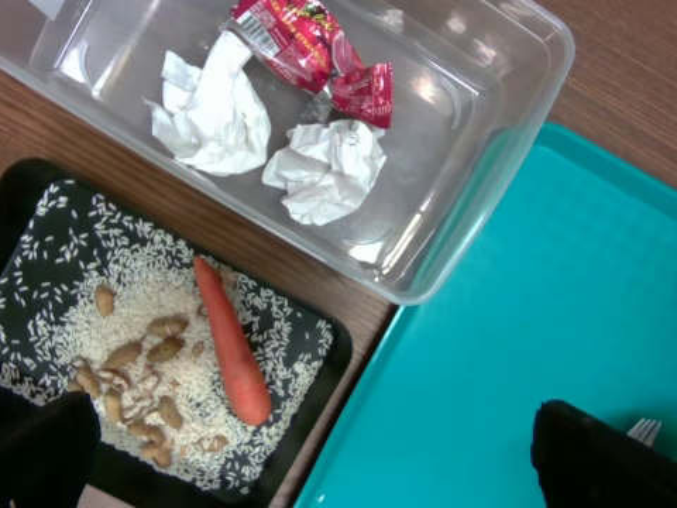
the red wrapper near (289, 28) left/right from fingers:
2 cm left
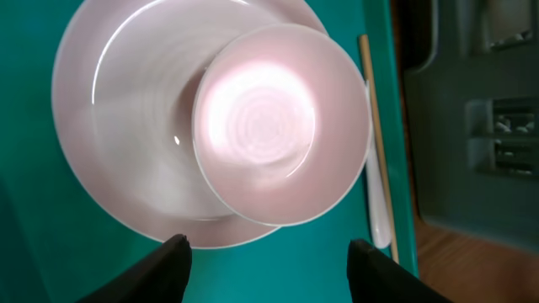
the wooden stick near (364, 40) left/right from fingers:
8 cm right
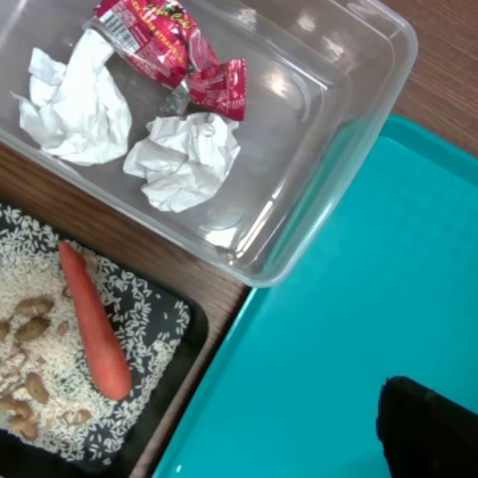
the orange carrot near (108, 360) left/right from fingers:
5 cm left
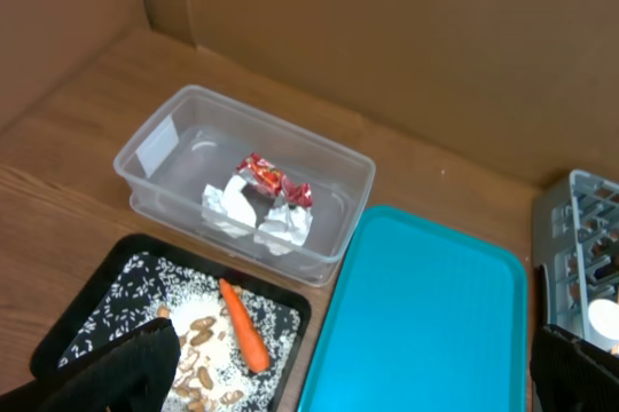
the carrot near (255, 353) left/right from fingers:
13 cm left
